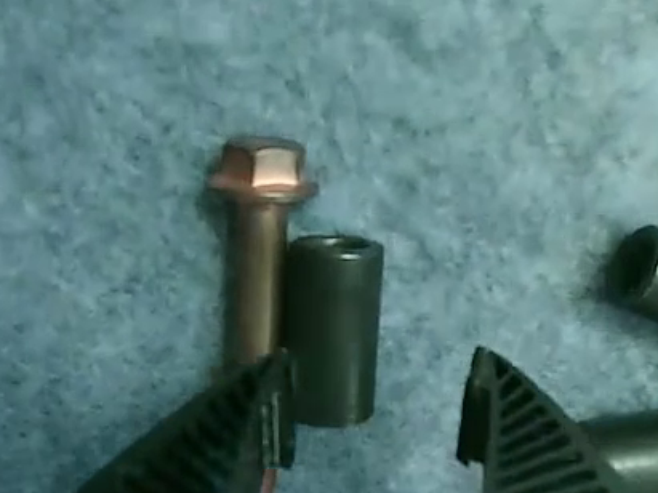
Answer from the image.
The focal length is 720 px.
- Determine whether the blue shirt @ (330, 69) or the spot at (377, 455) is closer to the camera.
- blue shirt not visible
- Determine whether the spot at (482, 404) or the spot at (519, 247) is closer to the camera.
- the spot at (482, 404)
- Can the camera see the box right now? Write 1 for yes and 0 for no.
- 0
